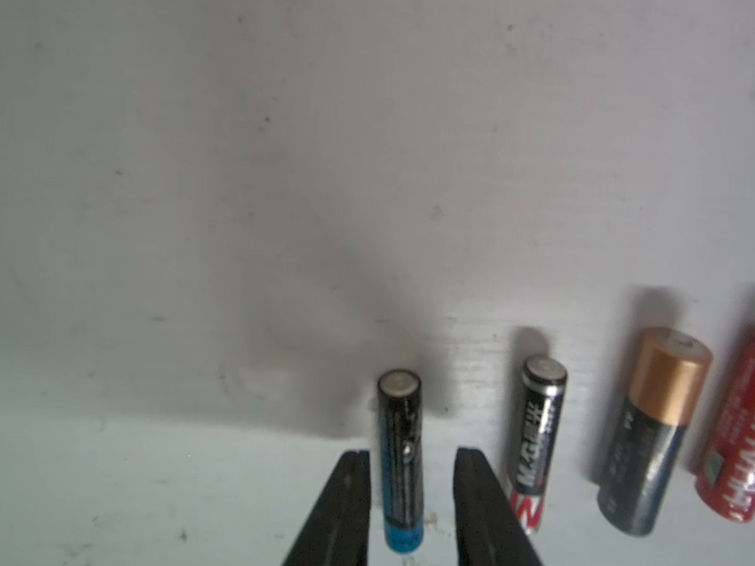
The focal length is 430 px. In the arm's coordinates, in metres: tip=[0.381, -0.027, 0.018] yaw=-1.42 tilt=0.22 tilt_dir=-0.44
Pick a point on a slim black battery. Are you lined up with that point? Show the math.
Slim black battery: pixel (399, 446)
Spot straight below the gripper: (417, 467)
Error right in the picture ≈ -0.004 m
Error up in the picture ≈ 0.006 m
Picture right, in the arm's axes = (cos(yaw), sin(yaw)) = (cos(-1.42), sin(-1.42)) = (0.150, -0.989)
Picture up, in the arm's axes = (-sin(yaw), cos(yaw)) = (0.989, 0.150)
Move = error right * picture right + error up * picture up = -0.004 * (0.150, -0.989) + 0.006 * (0.989, 0.150) = (0.005, 0.005) m
New position = tip + move = (0.381, -0.027) + (0.005, 0.005) = (0.386, -0.022) m
Distance to move = sqrt(0.005^2 + 0.005^2) = 0.007 m
Lined up (within 0.02 m)? 0.007 < 0.02, so yes
